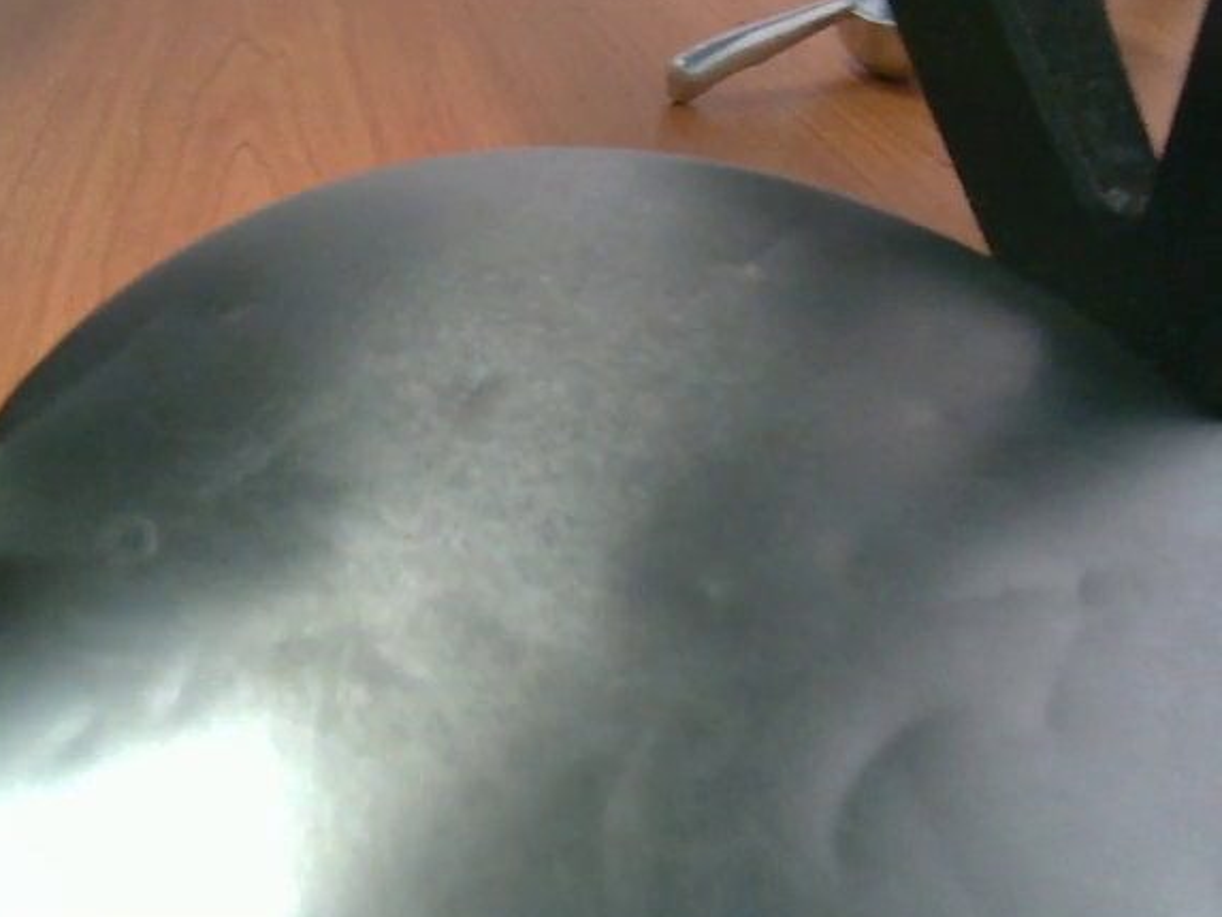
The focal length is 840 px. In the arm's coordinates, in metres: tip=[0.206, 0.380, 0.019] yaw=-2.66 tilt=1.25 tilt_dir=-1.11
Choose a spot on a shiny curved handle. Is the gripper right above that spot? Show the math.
Shiny curved handle: pixel (741, 50)
Going straight down, the gripper lands at: (550, 793)
Error right in the image ≈ 0.057 m
Error up in the image ≈ 0.236 m
Image right, in the arm's axes = (cos(yaw), sin(yaw)) = (cos(-2.66), sin(-2.66)) = (-0.886, -0.463)
Image up, in the arm's axes = (-sin(yaw), cos(yaw)) = (0.463, -0.886)
Move = error right × image right + error up × image up = 0.057 × (-0.886, -0.463) + 0.236 × (0.463, -0.886) = (0.059, -0.235) m
New position = tip + move = (0.206, 0.380) + (0.059, -0.235) = (0.265, 0.145) m
Distance to move = √(0.059² + (-0.235)²) = 0.242 m
Lined up (within 0.02 m)? 0.242 ≥ 0.02, so no
